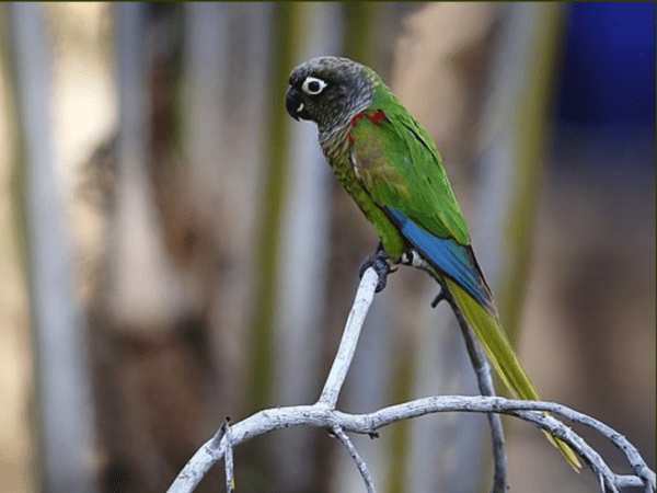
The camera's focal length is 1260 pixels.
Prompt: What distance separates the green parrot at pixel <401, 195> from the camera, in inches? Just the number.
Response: 23.1

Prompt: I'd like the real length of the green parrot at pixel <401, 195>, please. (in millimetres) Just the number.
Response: 225

